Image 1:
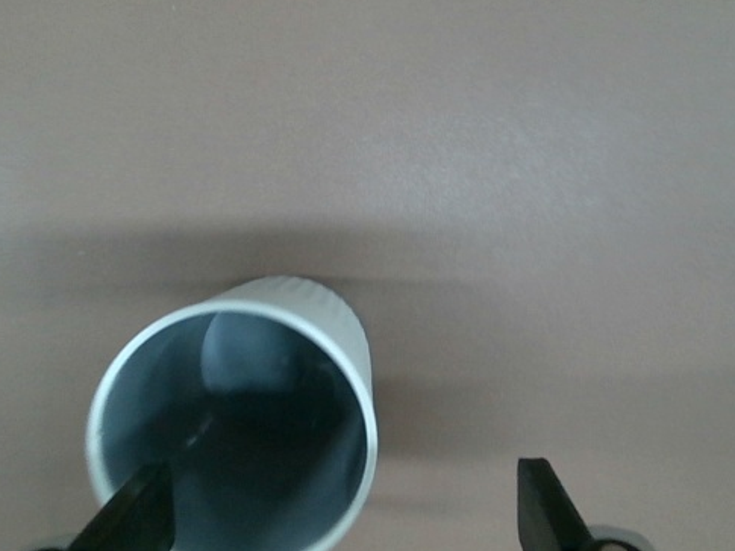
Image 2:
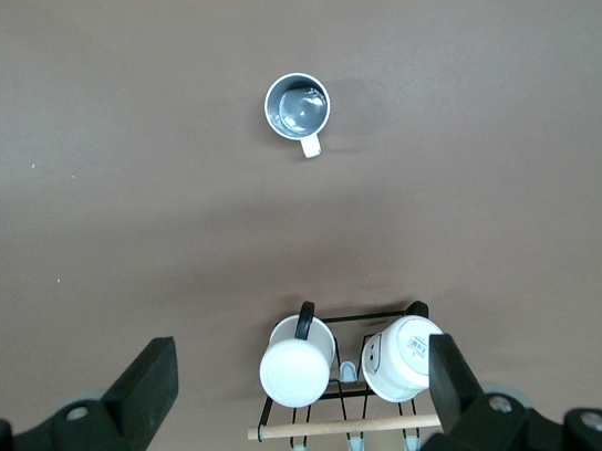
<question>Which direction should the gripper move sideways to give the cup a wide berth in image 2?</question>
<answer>left</answer>
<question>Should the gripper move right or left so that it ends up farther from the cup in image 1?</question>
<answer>right</answer>
